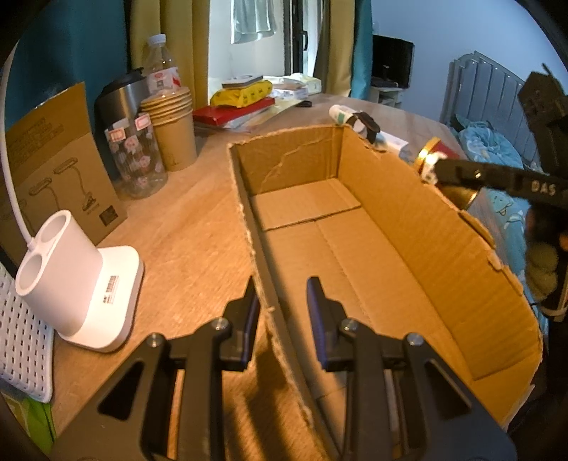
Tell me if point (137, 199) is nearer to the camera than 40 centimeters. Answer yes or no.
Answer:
yes
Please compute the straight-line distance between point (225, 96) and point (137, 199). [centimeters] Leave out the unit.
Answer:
27.8
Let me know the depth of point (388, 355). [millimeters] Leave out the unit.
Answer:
64
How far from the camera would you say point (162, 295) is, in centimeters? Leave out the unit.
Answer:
15.1
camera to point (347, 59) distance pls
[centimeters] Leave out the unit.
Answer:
84.9
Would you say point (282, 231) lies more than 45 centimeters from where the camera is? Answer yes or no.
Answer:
no
